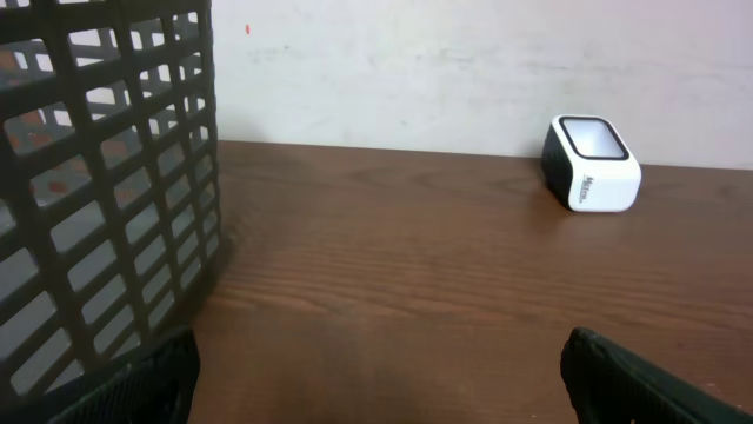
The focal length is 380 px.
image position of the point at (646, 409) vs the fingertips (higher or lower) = lower
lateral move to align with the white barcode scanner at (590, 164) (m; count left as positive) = -0.24
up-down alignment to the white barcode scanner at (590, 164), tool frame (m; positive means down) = 0.07
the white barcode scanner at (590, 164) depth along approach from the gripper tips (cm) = 35
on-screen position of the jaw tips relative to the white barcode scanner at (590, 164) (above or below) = below
